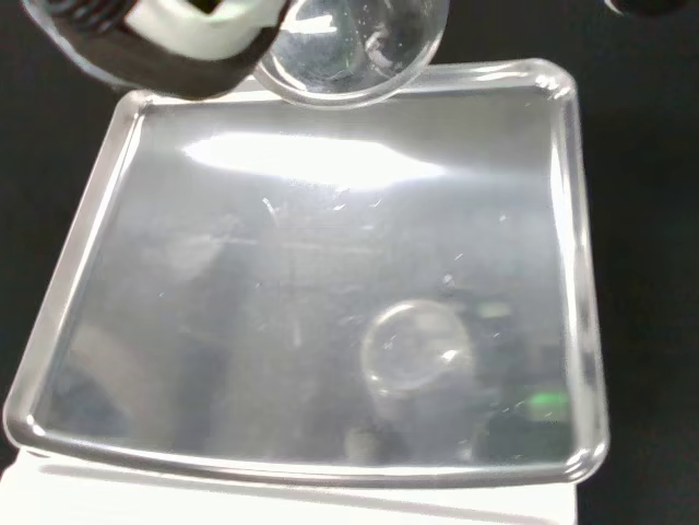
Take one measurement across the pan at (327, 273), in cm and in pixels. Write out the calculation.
Physical size ~ 19.0 cm
Edges: (46, 298), (590, 270)
Size in the image = sqrt((590 - 46)**2 + (298 - 270)**2) = 545 px
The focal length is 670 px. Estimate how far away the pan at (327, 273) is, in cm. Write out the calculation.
Depth = focal length * physical size / size in the image = 670 * 19.0 / 545 = 23.4 cm
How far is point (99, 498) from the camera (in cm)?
21.7
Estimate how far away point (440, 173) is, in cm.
24.5
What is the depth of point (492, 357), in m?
0.205
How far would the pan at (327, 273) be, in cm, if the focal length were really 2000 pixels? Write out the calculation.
Depth = focal length * physical size / size in the image = 2000 * 19.0 / 545 = 69.7 cm
